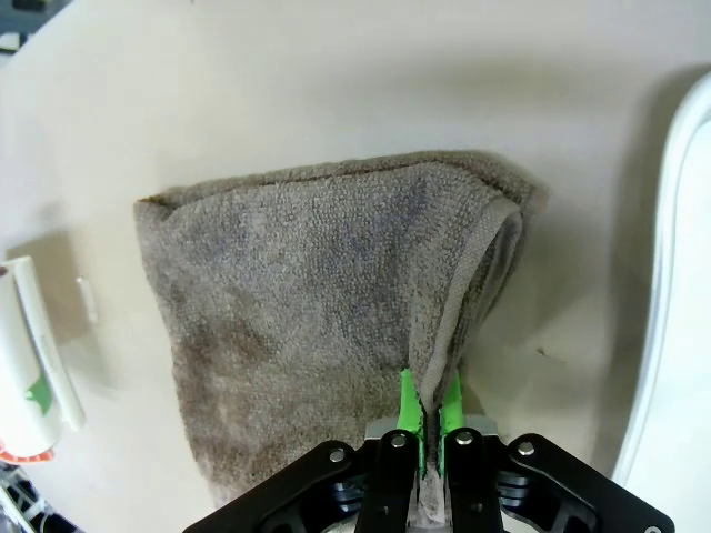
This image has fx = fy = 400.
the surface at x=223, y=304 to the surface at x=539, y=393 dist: 13.3 centimeters
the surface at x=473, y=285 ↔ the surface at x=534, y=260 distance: 2.9 centimeters
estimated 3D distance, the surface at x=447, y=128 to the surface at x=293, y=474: 11.4 centimeters
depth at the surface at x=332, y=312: 14.7 centimeters
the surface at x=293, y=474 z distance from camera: 9.1 centimeters
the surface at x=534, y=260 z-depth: 13.0 centimeters
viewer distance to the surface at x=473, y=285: 12.0 centimeters
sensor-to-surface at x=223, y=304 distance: 16.3 centimeters
